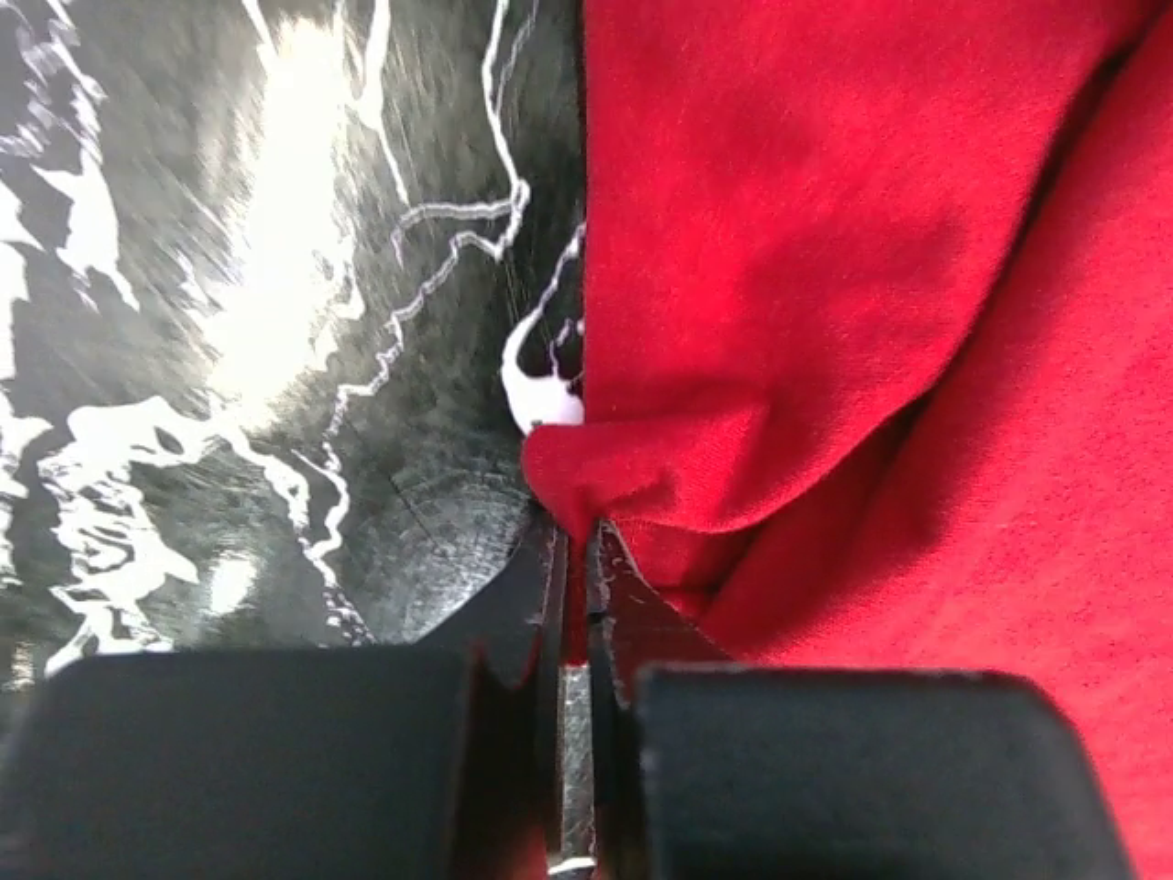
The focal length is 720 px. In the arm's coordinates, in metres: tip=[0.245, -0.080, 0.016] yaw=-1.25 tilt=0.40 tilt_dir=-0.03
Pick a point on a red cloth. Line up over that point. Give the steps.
Red cloth: at (882, 220)
Where the gripper would land: (574, 515)
Gap right in the picture ~ 0.050 m
Gap up in the picture ~ 0.066 m
Picture right, in the arm's axes = (cos(yaw), sin(yaw)) = (cos(-1.25), sin(-1.25)) = (0.315, -0.949)
Picture up, in the arm's axes = (-sin(yaw), cos(yaw)) = (0.949, 0.315)
Move = gap right * picture right + gap up * picture up = 0.050 * (0.315, -0.949) + 0.066 * (0.949, 0.315) = (0.078, -0.027) m
New position = tip + move = (0.245, -0.080) + (0.078, -0.027) = (0.323, -0.107) m
Length of the move = sqrt(0.078**2 + (-0.027)**2) = 0.083 m
Lined up to begin with (within 0.02 m)? 0.083 >= 0.02, so no
